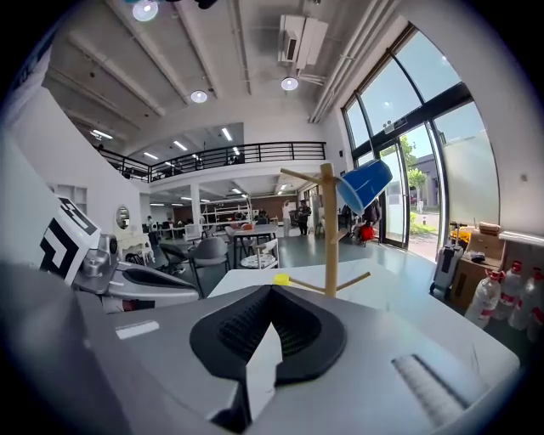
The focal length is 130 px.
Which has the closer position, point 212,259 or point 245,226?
point 212,259

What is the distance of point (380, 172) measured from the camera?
0.15m

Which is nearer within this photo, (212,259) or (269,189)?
(212,259)

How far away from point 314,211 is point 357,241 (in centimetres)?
245.1

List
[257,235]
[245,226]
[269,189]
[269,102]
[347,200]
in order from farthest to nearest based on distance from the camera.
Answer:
[269,189]
[269,102]
[245,226]
[257,235]
[347,200]

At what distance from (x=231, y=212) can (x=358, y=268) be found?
226.45 inches

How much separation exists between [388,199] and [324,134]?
3729 mm

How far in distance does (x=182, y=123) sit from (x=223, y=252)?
660.4 centimetres

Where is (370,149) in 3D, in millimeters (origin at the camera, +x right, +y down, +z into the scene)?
(2660, -1955, 2716)

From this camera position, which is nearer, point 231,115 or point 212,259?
point 212,259

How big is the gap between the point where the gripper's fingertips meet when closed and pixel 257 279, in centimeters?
44.9

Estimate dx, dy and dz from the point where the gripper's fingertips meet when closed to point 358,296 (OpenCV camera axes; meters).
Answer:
(0.275, 0.181, 0.216)

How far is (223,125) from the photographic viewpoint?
4594 millimetres

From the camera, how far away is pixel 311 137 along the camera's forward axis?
466.1 cm

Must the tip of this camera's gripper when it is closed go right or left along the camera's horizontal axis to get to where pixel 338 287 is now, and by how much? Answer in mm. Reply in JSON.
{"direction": "right", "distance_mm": 129}

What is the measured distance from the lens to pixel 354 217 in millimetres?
3416

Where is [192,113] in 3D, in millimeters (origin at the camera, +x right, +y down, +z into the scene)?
(-3636, -4920, 4269)

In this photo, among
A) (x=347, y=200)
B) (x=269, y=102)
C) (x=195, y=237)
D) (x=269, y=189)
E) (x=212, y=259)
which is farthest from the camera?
(x=269, y=189)

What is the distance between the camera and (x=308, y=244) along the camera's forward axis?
382.1 centimetres

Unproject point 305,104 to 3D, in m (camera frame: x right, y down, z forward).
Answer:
(1.472, -5.126, 4.425)

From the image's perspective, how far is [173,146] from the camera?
211.91 inches

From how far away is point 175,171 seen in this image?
488.4 centimetres

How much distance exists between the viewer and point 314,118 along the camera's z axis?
435.9 cm

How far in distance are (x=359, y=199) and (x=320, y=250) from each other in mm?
3303

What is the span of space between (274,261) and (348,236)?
3383mm

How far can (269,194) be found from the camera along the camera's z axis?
7.07 m

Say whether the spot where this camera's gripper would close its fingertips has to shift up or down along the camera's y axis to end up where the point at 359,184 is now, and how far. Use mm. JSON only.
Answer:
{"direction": "up", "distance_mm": 105}
